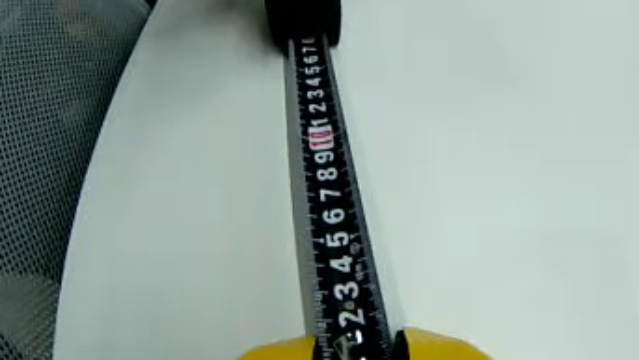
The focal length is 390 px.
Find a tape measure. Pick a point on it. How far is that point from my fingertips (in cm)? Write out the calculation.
Where the fingertips would meet: pixel (377, 329), depth ≈ 12.5 cm
Tape measure: pixel (339, 271), depth ≈ 13.1 cm
Ahead = object depth − fingertip depth = 13.1 − 12.5 = 0.6 cm
Right of the fingertips ≈ -1.3 cm
Down from the fingertips ≈ -2.0 cm
Total distance = √(ahead² + right² + down²) = √(0.6² + (-1.3)² + (-2.0)²) = 2.5 cm
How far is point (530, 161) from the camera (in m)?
0.172
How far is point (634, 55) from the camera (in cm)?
22.5
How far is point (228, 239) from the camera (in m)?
0.154
